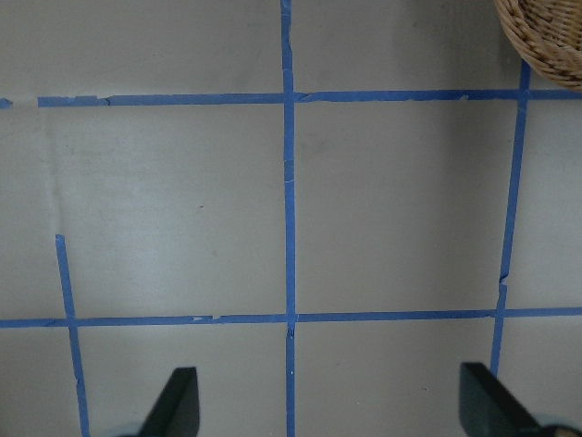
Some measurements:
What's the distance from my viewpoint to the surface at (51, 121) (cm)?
43.2 cm

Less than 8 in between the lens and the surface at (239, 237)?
No

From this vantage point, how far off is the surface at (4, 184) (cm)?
44.6 cm

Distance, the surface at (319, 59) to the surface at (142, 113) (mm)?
184 mm

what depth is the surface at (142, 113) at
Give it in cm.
43.1 cm

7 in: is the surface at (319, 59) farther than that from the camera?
Yes

